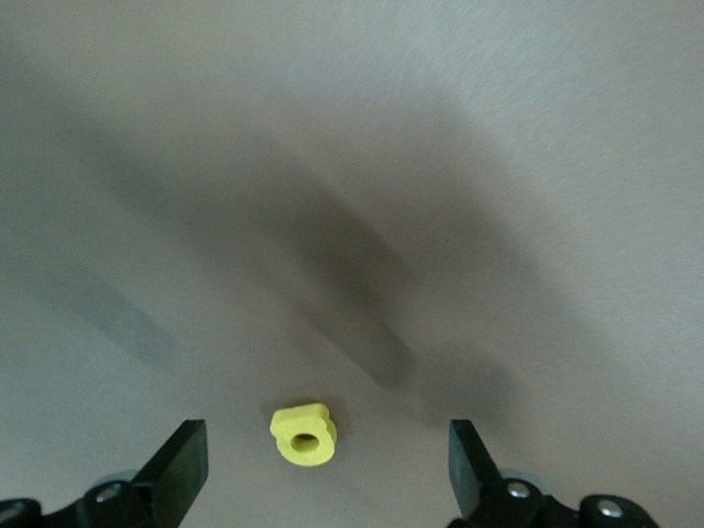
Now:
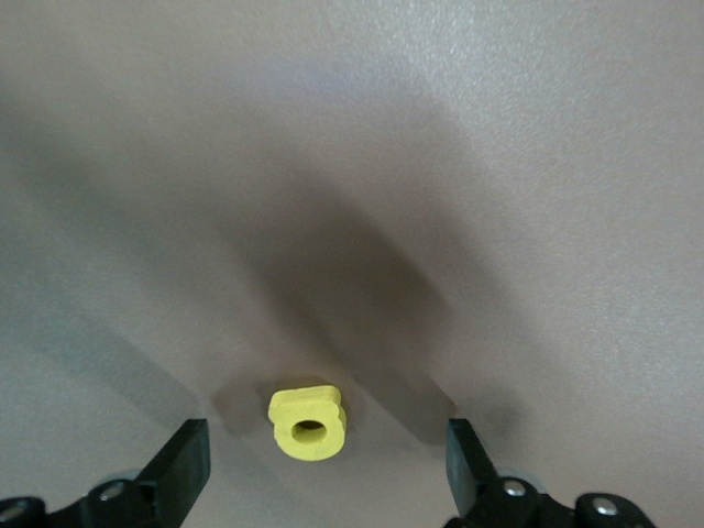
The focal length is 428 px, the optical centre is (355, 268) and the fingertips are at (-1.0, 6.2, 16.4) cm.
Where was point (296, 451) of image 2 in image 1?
[295, 458]
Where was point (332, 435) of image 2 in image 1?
[323, 444]
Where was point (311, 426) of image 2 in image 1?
[307, 437]
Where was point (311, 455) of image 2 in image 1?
[309, 462]
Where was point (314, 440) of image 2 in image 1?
[310, 449]
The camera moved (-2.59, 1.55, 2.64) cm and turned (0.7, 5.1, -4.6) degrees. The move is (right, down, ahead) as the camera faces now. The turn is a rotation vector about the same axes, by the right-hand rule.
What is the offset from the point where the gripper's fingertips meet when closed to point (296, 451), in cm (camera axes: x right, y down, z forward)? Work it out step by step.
Same point in image 1: (295, 458)
Lens distortion: small
Without the rotation = (295, 458) rotated by (-0.7, -5.1, 4.6) degrees = (239, 461)
Shift in x = 239 - 296 = -57 px
Pixels from centre = 239 - 355 = -116 px
Depth = (focal length × move right - pixels from centre × move ahead) / shift = (428 × (-2.59) - (-116) × 2.64) / (-57) = (-1108.52 - (-306.24)) / (-57) = -802.28 / (-57) = 14.1 cm
Right of the camera = (x - centre x) × depth / focal length = (296 - 355) × 14.1 / 428 = -1.9 cm
Down from the camera = (y - centre y) × depth / focal length = (451 - 268) × 14.1 / 428 = 6.0 cm
From the fingertips = (right, down, depth) - fingertips = (-1.9, 6.0, 14.1) - (-1.0, 6.2, 16.4) = (-0.9, -0.2, -2.3) cm
Would closing now pinch that exact spot? yes
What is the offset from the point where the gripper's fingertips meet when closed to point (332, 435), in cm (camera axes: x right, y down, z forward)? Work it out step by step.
Same point in image 1: (323, 444)
Lens distortion: small
Without the rotation = (323, 444) rotated by (-0.7, -5.1, 4.6) degrees = (270, 448)
Shift in x = 270 - 332 = -62 px
Pixels from centre = 270 - 355 = -85 px
Depth = (focal length × move right - pixels from centre × move ahead) / shift = (428 × (-2.59) - (-85) × 2.64) / (-62) = (-1108.52 - (-224.4)) / (-62) = -884.12 / (-62) = 14.3 cm
Right of the camera = (x - centre x) × depth / focal length = (332 - 355) × 14.3 / 428 = -0.8 cm
Down from the camera = (y - centre y) × depth / focal length = (435 - 268) × 14.3 / 428 = 5.6 cm
From the fingertips = (right, down, depth) - fingertips = (-0.8, 5.6, 14.3) - (-1.0, 6.2, 16.4) = (0.2, -0.6, -2.1) cm
Would closing now pinch that exact spot? yes
